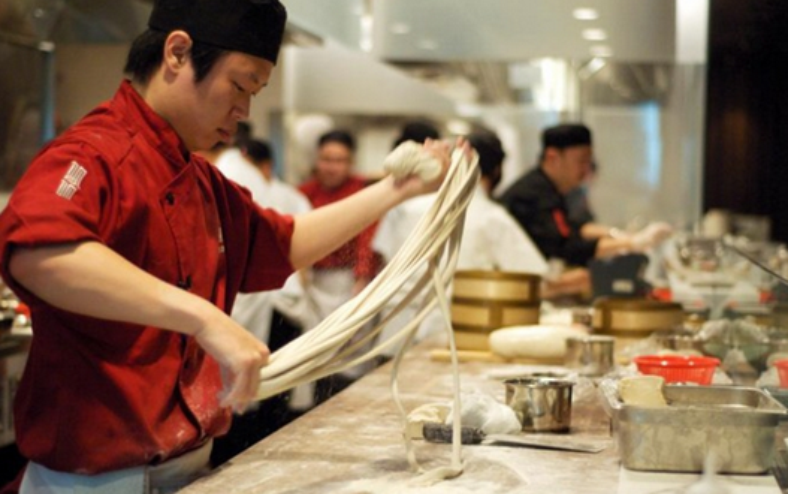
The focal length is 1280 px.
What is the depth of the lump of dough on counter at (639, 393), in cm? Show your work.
Edge pixels: (617, 391), (663, 391)
Physical span ≈ 7.6 cm
Apparent span = 663 − 617 = 46 px
Distance = focal length × physical span ÷ apparent span = 1280 × 7.6 ÷ 46 = 211.5 cm
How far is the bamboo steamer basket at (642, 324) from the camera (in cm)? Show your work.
Edge pixels: (592, 317), (684, 317)
Physical span ≈ 26.3 cm
Apparent span = 684 − 592 = 92 px
Distance = focal length × physical span ÷ apparent span = 1280 × 26.3 ÷ 92 = 365.9 cm
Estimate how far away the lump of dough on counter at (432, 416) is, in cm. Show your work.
Edge pixels: (410, 436), (451, 403)
Physical span ≈ 9.3 cm
Apparent span = √((451 − 410)² + (436 − 403)²) = 53 px
Distance = focal length × physical span ÷ apparent span = 1280 × 9.3 ÷ 53 = 224.6 cm
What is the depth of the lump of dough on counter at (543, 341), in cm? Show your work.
Edge pixels: (489, 334), (586, 334)
Physical span ≈ 24.6 cm
Apparent span = 586 − 489 = 97 px
Distance = focal length × physical span ÷ apparent span = 1280 × 24.6 ÷ 97 = 324.6 cm
